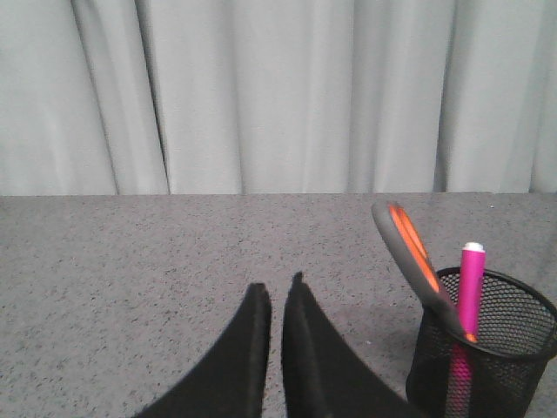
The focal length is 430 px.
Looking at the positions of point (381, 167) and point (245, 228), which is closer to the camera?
point (245, 228)

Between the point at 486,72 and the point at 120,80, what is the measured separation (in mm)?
480

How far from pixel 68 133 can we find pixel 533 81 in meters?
0.621

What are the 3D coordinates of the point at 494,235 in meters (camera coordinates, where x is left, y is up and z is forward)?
(-0.273, -0.055, 0.549)

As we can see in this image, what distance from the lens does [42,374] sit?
0.346 meters

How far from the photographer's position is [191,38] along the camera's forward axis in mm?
524

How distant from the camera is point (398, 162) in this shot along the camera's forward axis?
630 millimetres

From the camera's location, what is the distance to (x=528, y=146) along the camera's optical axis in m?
0.629

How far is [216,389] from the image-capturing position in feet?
0.218

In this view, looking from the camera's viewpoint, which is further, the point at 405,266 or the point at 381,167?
the point at 381,167

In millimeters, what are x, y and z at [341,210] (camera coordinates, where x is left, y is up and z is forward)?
(-87, -26, 597)

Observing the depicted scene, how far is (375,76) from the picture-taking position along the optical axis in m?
0.589

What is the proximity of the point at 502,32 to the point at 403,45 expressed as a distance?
13.0 centimetres

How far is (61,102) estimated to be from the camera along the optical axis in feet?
1.798

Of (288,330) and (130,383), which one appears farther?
(130,383)

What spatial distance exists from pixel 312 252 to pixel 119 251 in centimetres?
22.2

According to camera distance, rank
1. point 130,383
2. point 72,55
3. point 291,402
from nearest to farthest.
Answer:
point 291,402, point 130,383, point 72,55

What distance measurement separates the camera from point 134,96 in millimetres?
547

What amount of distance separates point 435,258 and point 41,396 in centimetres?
40.8

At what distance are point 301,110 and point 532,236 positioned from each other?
1.115ft

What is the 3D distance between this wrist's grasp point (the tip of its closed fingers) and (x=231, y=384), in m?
0.049

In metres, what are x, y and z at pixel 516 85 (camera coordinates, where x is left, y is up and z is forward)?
(-0.318, 0.142, 0.580)

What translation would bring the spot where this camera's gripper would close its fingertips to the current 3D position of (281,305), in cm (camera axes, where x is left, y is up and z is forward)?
(-0.3, -7.9, 30.8)

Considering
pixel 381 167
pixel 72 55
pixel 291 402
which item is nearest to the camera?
pixel 291 402

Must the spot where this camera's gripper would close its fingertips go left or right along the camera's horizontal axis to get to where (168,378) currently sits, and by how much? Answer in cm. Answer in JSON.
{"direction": "left", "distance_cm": 8.8}

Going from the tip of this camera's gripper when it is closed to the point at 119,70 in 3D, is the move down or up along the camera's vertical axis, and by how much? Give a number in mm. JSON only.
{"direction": "up", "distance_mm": 182}

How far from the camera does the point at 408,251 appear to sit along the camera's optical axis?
255mm
